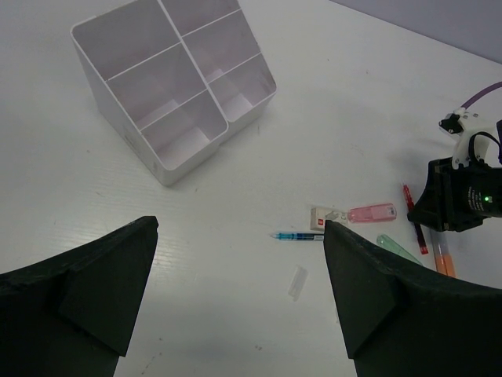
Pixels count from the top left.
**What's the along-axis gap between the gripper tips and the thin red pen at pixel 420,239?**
6.8 inches

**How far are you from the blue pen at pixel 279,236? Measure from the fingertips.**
10.9 inches

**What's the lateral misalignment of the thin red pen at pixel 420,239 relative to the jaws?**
Right: 10.9 inches

